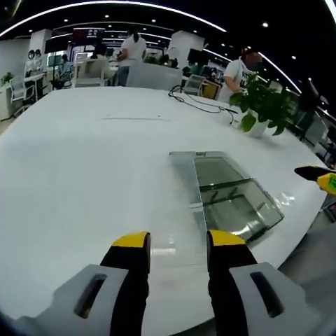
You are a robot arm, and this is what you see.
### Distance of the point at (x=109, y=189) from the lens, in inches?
Its depth is about 9.7 inches.

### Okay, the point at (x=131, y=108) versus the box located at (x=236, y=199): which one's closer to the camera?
Looks like the box located at (x=236, y=199).

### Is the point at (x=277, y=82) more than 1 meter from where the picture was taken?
Yes.

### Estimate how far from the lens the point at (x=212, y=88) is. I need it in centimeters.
Somewhere near 386.1 centimeters.

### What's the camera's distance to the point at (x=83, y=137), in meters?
About 0.347 meters.

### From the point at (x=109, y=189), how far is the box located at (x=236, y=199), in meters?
Approximately 0.257 meters.

